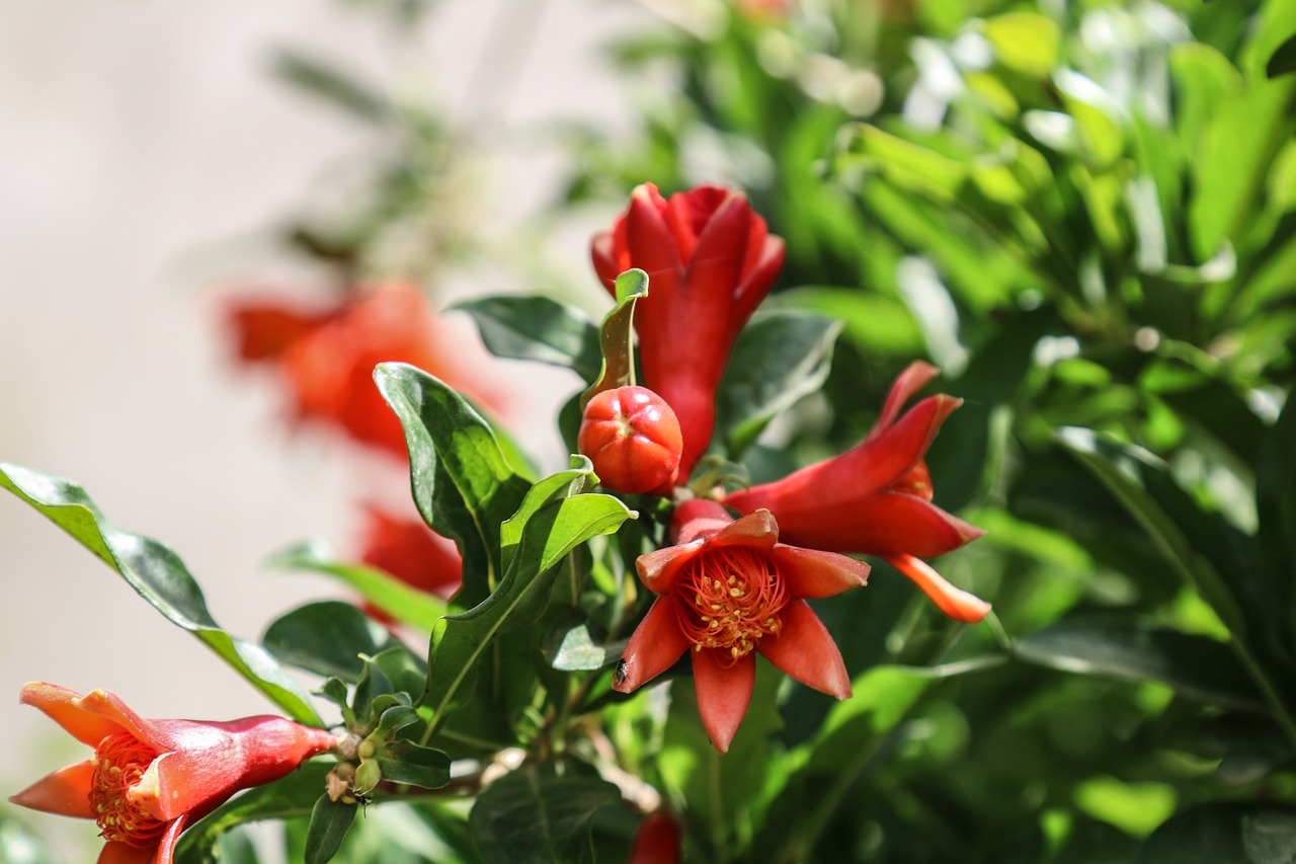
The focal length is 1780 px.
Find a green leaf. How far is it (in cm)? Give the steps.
Pixel: (523, 576)
Edge pixels: (422, 703), (591, 472)
Size in pixels = √((591 − 422)² + (703 − 472)²) = 286 px
Real size ≈ 3.8 cm
Distance from the camera = focal length × real size ÷ size in pixels = 1780 × 3.8 ÷ 286 = 23.7 cm
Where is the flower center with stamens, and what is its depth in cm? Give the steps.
Pixel: (116, 788)
Edge pixels: (114, 734), (133, 847)
Size in pixels = √((133 − 114)² + (847 − 734)²) = 115 px
Real size ≈ 1.5 cm
Distance from the camera = focal length × real size ÷ size in pixels = 1780 × 1.5 ÷ 115 = 23.2 cm
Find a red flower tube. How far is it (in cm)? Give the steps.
Pixel: (157, 770)
Edge pixels: (12, 798), (331, 749)
Size in pixels = √((331 − 12)² + (798 − 749)²) = 323 px
Real size ≈ 4.2 cm
Distance from the camera = focal length × real size ÷ size in pixels = 1780 × 4.2 ÷ 323 = 23.1 cm
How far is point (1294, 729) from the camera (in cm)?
29.3
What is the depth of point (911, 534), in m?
0.250
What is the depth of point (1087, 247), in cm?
34.4
